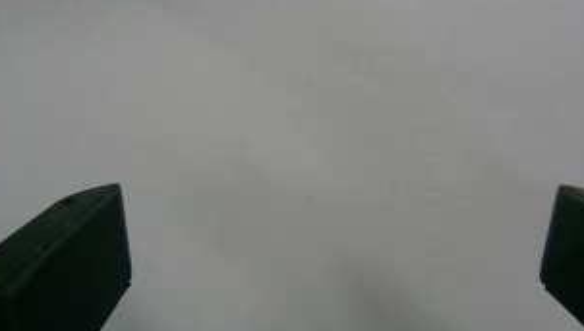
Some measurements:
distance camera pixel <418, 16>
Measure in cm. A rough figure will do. 21 cm
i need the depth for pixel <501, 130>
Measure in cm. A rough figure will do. 18 cm
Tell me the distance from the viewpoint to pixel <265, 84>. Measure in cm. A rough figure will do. 20 cm
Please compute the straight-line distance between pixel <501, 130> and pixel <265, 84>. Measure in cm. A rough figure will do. 11 cm
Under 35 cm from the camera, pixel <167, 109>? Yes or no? yes
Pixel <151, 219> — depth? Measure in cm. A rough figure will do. 18 cm
